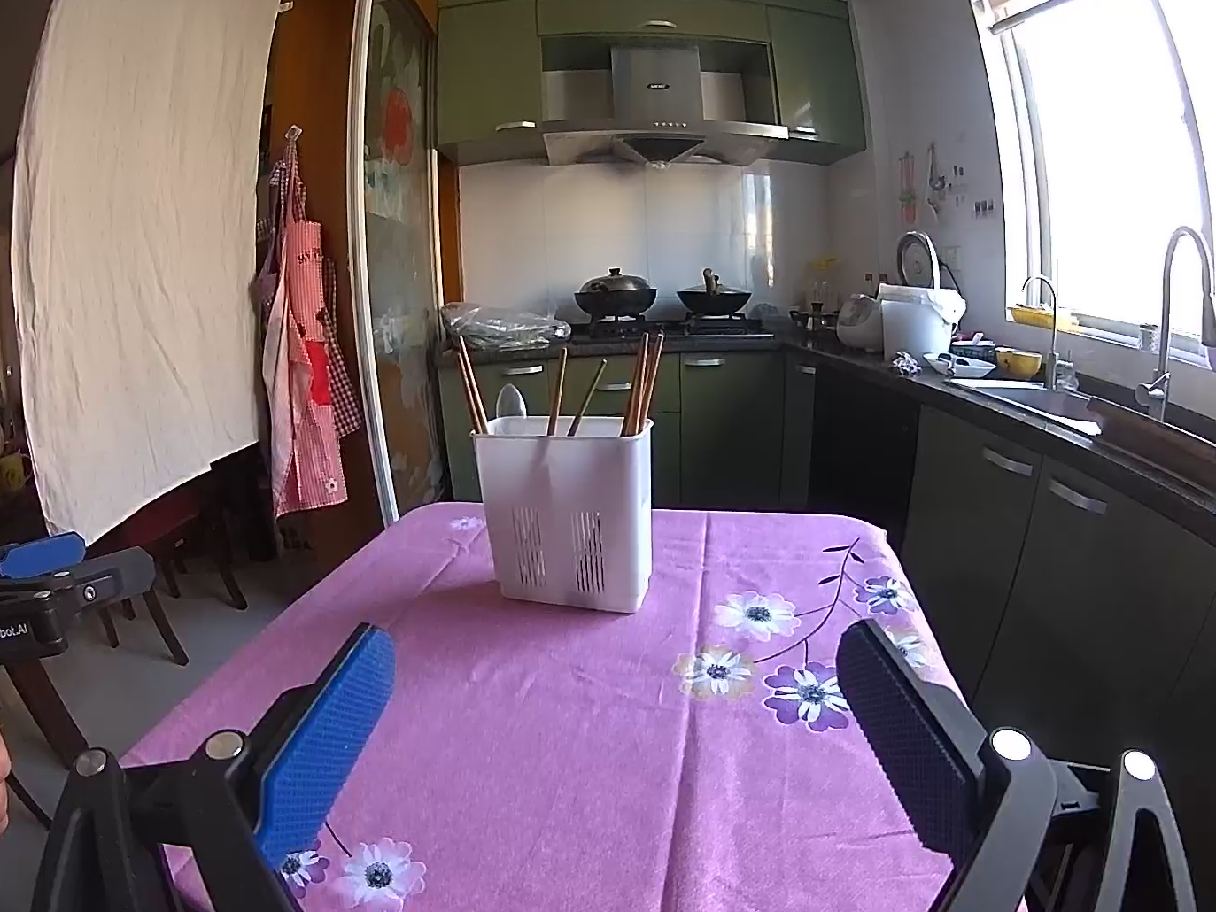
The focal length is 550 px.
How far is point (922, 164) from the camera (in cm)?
154.9
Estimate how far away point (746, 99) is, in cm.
201.3
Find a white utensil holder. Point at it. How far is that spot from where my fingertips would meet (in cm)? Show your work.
Where the fingertips would meet: pixel (613, 631), depth: about 12.9 cm
White utensil holder: pixel (567, 501), depth: about 43.8 cm
Forward = object depth - fingertip depth = 43.8 - 12.9 = 30.9 cm
Right of the fingertips: about -3.5 cm
Down from the fingertips: about -2.0 cm
Distance = sqrt(forward^2 + right^2 + down^2) = sqrt(30.9^2 + (-3.5)^2 + (-2.0)^2) = 31.2 cm
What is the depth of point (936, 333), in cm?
125.4
